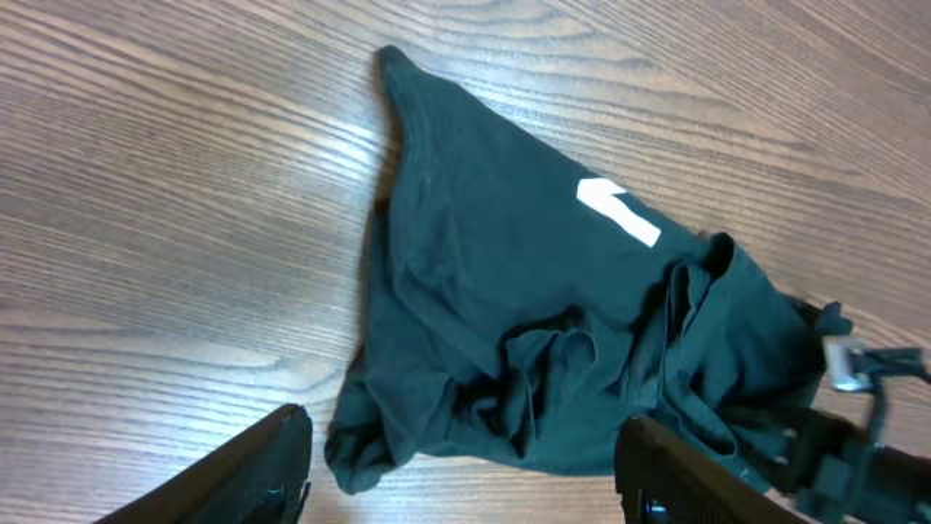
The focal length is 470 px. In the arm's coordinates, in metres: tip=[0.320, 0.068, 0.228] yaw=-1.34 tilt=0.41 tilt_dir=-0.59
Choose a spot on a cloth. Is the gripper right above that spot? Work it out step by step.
Cloth: at (568, 318)
Where the gripper would land: (359, 250)
Offset right in the image ≈ 0.156 m
Offset up in the image ≈ -0.057 m
Image right, in the arm's axes = (cos(yaw), sin(yaw)) = (cos(-1.34), sin(-1.34)) = (0.229, -0.973)
Image up, in the arm's axes = (-sin(yaw), cos(yaw)) = (0.973, 0.229)
Move = offset right * image right + offset up * image up = 0.156 * (0.229, -0.973) + (-0.057) * (0.973, 0.229) = (-0.020, -0.165) m
Goal = tip + move = (0.320, 0.068) + (-0.020, -0.165) = (0.300, -0.097) m
Distance to move = sqrt((-0.020)^2 + (-0.165)^2) = 0.166 m
Lined up (within 0.02 m)? 0.166 >= 0.02, so no
